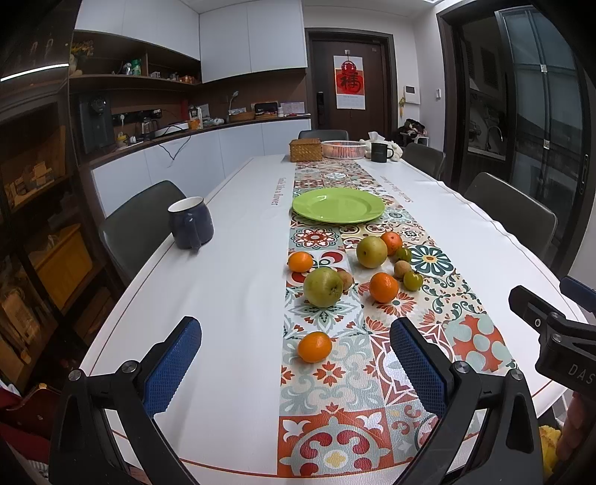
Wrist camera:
Q: From this vantage point, how far off is the patterned table runner at x=328, y=377?
A: about 20.5 cm
Q: the depth at the dark blue mug at x=190, y=222?
A: about 38.4 cm
Q: Distance from camera to the pink basket at x=344, y=149: does it exceed 200 cm? True or false?
A: false
Q: Which of the empty green plate at x=338, y=205 or the wicker box at x=306, y=149 is the shorter distance from the camera?
A: the empty green plate
Q: checking depth order, the yellow-green apple at x=371, y=252 or the green apple at x=322, y=287 nearer the camera?
A: the green apple
Q: How far does the camera sit from the black mug at x=380, y=152?
A: about 100.5 cm
Q: Camera distance of point x=259, y=403?
A: about 18.4 cm
Q: If you measured from the camera, would point x=220, y=292 or point x=319, y=149 be closer?
A: point x=220, y=292
